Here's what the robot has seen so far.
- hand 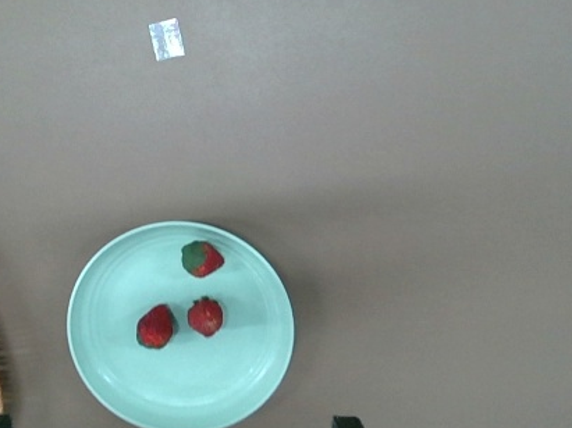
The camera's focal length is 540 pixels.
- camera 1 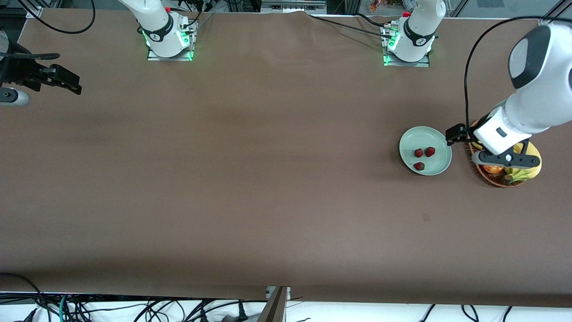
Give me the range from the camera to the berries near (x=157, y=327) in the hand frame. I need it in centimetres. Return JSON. {"estimate_cm": 46.5}
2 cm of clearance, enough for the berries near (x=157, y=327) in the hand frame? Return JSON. {"estimate": false}
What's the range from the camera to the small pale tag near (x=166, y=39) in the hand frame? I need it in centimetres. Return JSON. {"estimate_cm": 44.3}
